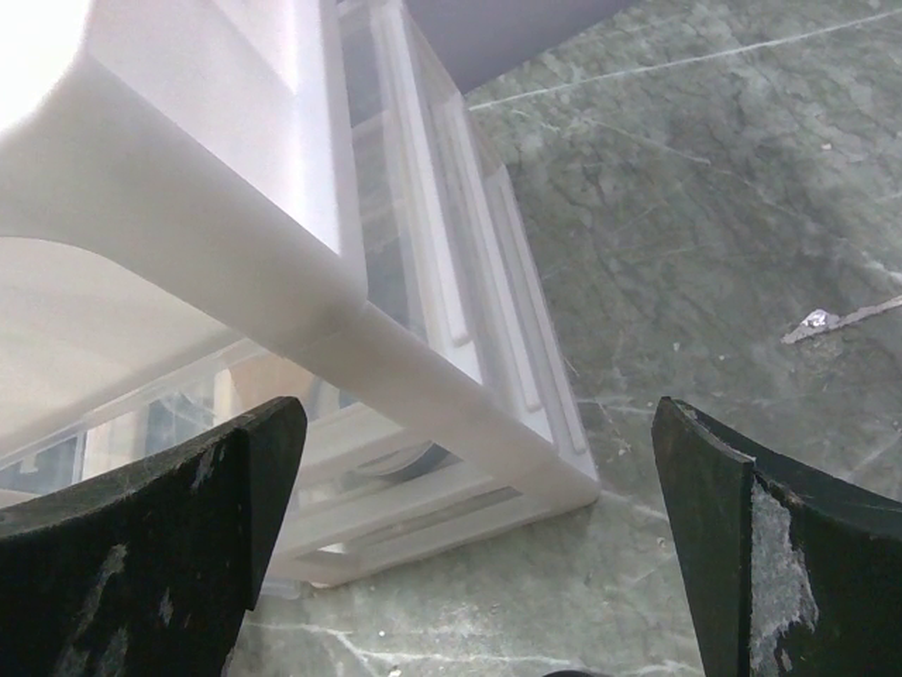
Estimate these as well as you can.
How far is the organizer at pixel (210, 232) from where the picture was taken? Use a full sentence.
Along the camera's viewing axis, the organizer at pixel (210, 232) is 4.1 inches out.
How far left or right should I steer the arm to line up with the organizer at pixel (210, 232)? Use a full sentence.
The side-to-side move that centers the gripper on the organizer at pixel (210, 232) is 1.7 inches left.
